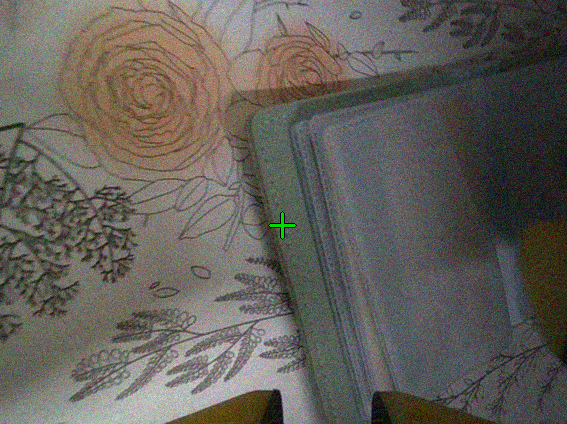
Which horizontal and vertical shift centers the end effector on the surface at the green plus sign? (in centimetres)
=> 1.2 left; 2.3 up
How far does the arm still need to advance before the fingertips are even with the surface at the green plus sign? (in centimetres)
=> 4.5
